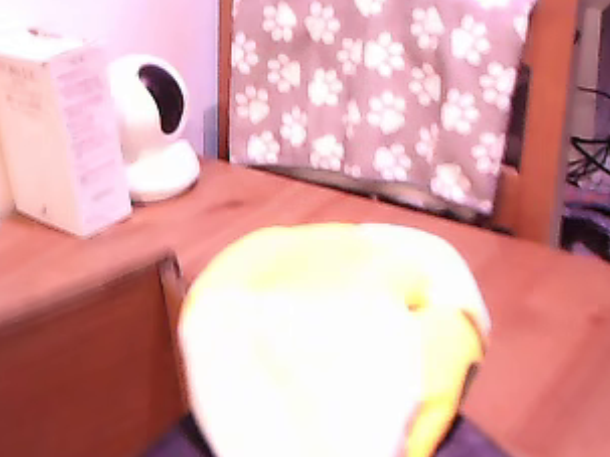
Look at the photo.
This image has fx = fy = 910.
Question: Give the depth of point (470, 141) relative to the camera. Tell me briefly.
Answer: Maybe 27.6 inches.

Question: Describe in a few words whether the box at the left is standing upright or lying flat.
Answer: Standing upright

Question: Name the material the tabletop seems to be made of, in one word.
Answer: Wood

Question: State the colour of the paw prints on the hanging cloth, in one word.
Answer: White

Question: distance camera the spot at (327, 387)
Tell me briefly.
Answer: Looks like 3.8 inches.

